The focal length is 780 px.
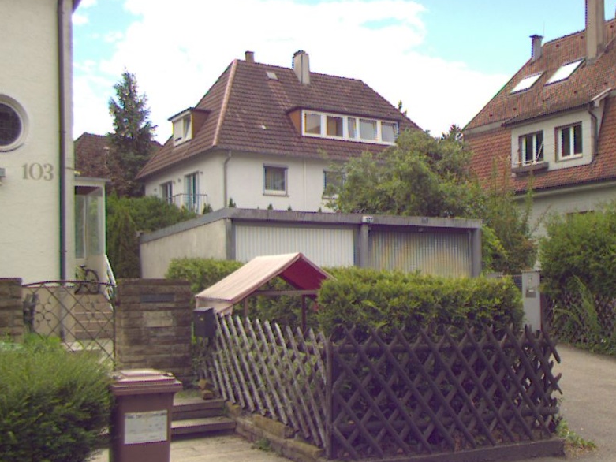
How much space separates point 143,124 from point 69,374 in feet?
130

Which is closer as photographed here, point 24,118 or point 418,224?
point 24,118

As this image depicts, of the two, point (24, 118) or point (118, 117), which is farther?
point (118, 117)

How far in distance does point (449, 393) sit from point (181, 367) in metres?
3.42

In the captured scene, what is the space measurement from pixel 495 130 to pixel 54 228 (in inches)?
770

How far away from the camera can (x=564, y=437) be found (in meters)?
7.72

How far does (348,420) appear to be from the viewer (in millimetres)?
6296

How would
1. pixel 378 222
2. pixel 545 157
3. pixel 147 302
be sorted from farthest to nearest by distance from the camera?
pixel 545 157
pixel 378 222
pixel 147 302

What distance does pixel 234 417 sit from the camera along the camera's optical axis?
785 cm

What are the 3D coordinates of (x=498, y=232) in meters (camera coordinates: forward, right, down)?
(19.58, 4.85, 0.06)

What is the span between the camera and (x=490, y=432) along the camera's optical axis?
23.2 feet

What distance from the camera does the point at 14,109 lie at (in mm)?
14973

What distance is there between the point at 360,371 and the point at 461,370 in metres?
1.01

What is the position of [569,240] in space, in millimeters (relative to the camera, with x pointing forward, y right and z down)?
(15242, 5213, 170)

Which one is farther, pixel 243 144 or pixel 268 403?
pixel 243 144

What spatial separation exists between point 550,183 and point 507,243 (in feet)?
24.6

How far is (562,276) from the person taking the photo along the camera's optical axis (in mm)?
15826

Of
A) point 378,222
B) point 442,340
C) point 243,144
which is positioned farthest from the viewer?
point 243,144

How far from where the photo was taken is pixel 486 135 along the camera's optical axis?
30.2 meters

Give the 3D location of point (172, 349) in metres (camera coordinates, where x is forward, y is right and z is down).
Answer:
(9.12, -1.58, 1.35)

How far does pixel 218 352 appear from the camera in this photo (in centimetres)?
843

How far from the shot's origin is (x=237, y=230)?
15.4 meters

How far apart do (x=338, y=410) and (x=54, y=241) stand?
33.2 feet
